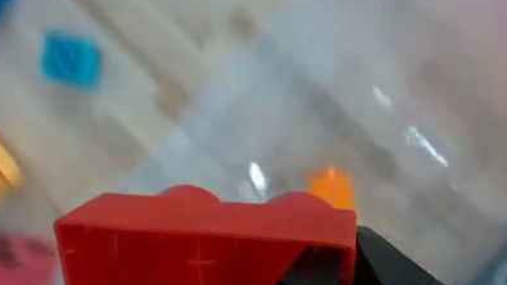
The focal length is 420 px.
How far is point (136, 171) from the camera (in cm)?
33.3
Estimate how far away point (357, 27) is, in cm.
31.8
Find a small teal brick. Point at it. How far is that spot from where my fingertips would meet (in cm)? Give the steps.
Where the fingertips would meet: at (352, 251), depth: about 10.9 cm
Small teal brick: at (72, 53), depth: about 30.2 cm
Forward = object depth - fingertip depth = 30.2 - 10.9 = 19.3 cm
Right of the fingertips: about -18.5 cm
Down from the fingertips: about -11.0 cm
Distance = sqrt(forward^2 + right^2 + down^2) = sqrt(19.3^2 + (-18.5)^2 + (-11.0)^2) = 28.9 cm
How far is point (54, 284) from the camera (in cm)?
30.0
